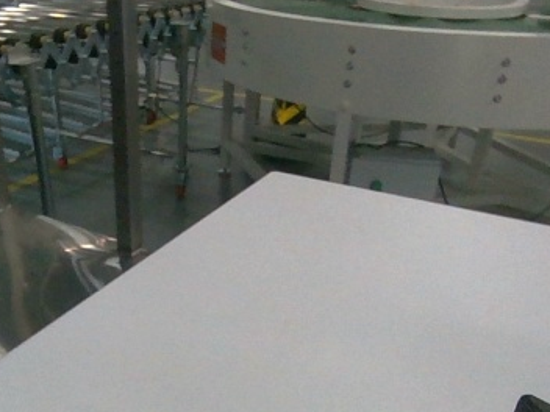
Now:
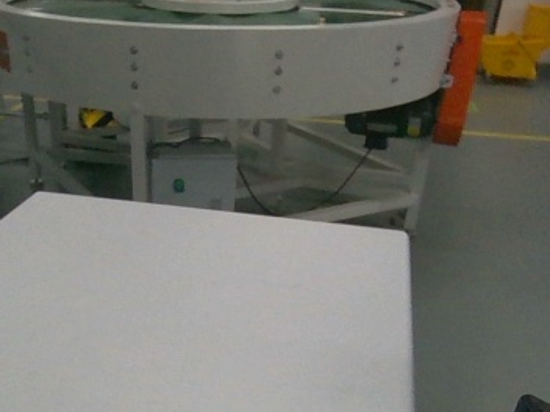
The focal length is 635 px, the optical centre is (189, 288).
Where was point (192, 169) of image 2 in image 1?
[392, 172]
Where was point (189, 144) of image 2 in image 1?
[390, 147]
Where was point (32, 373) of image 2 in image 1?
[285, 322]
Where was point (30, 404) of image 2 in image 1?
[287, 347]
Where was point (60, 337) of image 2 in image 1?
[307, 297]
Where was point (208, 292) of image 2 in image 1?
[446, 277]
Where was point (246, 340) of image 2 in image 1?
[487, 325]
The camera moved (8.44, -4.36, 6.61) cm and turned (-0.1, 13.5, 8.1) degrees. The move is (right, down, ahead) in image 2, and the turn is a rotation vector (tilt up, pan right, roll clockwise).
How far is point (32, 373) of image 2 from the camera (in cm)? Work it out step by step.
Match in image 1: (285, 322)
Lens distortion: small
Corrected for the turn = (285, 322) rotated by (0.1, -13.5, -8.1) degrees = (139, 317)
Disparity in x = 139 − 32 = 107 px
Pixels from centre = 139 − 189 = -50 px
Depth = (focal length × move right − pixels from centre × move ahead) ÷ disparity = (635 × 8.44 − (-50) × 6.61) ÷ 107 = (5359.4 − (-330.5)) ÷ 107 = 5689.9 ÷ 107 = 53.2 cm
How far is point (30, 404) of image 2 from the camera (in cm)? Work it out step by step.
Match in image 1: (287, 347)
Lens distortion: small
Corrected for the turn = (287, 347) rotated by (0.1, -13.5, -8.1) degrees = (144, 342)
Disparity in x = 144 − 30 = 114 px
Pixels from centre = 144 − 189 = -45 px
Depth = (focal length × move right − pixels from centre × move ahead) ÷ disparity = (635 × 8.44 − (-45) × 6.61) ÷ 114 = (5359.4 − (-297.45)) ÷ 114 = 5656.85 ÷ 114 = 49.6 cm
